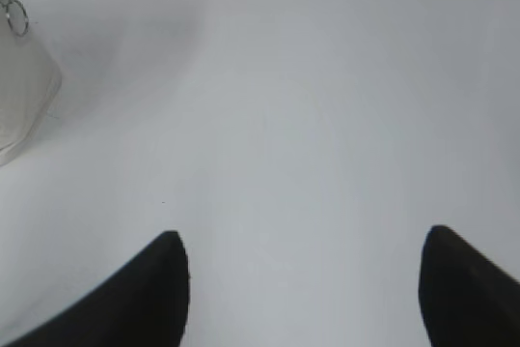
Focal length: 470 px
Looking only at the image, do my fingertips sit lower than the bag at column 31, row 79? yes
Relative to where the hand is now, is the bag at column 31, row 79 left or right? left
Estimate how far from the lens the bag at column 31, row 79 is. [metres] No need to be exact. 0.36m
